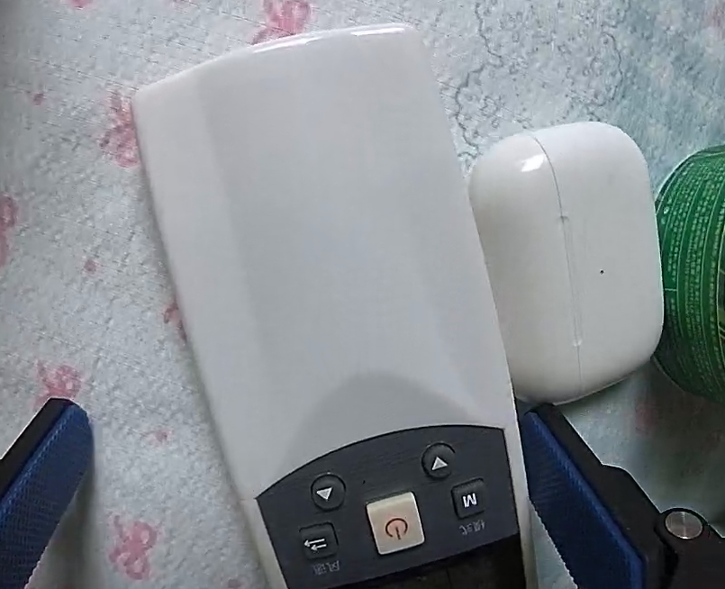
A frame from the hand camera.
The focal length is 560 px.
Prompt: From where this photo was taken, how far away is the spot at (684, 240) in centimeters?
Response: 11.1

Prompt: I want to know how far the spot at (95, 348) is from the spot at (654, 518). Answer in centimeters.
Response: 11.1

Prompt: Could you work out the distance between the spot at (472, 237) and the spot at (684, 240) in centimeters?
Response: 5.5

Prompt: Does the spot at (472, 237) lie farther from the camera than the spot at (654, 518)?
Response: Yes.

Prompt: Report the depth value at the spot at (6, 256). Answer in centimeters.
Response: 10.2

